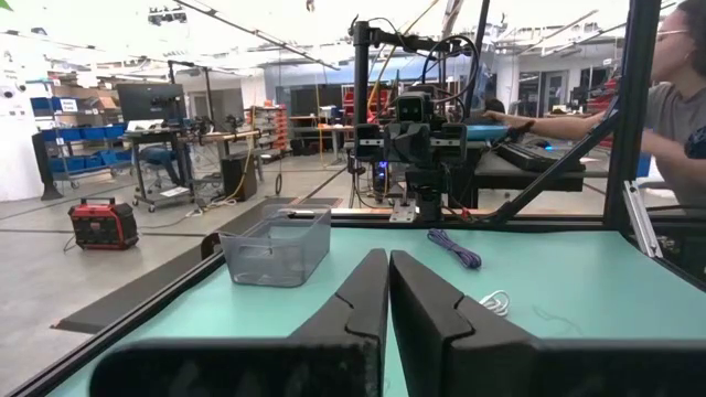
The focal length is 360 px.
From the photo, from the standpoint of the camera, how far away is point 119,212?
3.55 metres

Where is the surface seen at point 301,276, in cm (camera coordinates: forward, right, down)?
(58.7, -8.9, 12.1)

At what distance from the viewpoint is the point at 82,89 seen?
17.360 feet

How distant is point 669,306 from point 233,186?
15.598ft

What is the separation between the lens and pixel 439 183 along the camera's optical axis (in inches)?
29.22

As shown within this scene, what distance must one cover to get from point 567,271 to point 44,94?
679.6 centimetres

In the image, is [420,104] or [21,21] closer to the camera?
[420,104]

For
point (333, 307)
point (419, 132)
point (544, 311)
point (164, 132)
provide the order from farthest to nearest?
point (164, 132), point (419, 132), point (544, 311), point (333, 307)

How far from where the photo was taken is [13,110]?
4.93 meters

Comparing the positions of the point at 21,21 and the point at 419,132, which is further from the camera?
the point at 21,21

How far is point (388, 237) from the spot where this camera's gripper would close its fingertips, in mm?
661

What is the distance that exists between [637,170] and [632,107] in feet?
0.41

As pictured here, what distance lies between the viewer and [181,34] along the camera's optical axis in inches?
203.57

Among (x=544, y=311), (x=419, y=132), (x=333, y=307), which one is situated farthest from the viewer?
(x=419, y=132)

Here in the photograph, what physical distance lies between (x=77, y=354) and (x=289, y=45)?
5401mm

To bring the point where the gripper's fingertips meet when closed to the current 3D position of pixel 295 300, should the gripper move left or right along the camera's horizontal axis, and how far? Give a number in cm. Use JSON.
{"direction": "left", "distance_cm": 10.3}

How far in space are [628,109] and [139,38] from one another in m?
6.18

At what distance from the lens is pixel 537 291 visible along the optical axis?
520 mm

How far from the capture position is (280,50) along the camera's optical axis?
5.31 metres

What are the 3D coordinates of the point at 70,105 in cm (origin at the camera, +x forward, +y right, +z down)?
(511.5, -414.8, -141.3)

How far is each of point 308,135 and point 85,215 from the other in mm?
3083

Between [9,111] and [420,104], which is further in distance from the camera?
[9,111]

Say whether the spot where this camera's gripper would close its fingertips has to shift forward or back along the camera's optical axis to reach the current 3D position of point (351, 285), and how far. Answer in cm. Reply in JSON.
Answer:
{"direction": "back", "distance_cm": 3.0}

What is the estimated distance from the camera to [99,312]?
2310 mm

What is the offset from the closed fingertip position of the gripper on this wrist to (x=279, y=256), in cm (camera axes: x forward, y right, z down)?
(46.6, -13.3, 6.8)

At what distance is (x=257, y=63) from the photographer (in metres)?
5.37

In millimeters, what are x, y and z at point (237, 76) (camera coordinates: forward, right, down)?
(5448, -1813, -1933)
